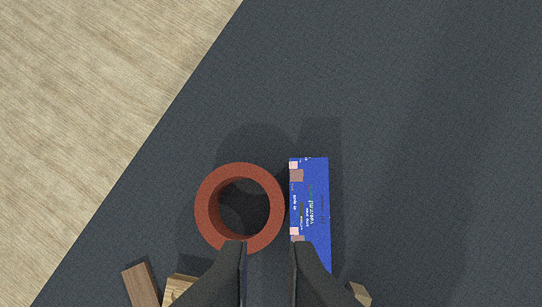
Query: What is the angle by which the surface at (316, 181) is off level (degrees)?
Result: 0
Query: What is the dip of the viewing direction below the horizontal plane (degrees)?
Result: 81
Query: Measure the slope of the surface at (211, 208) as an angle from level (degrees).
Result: 89
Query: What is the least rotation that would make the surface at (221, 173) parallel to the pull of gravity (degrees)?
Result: 90
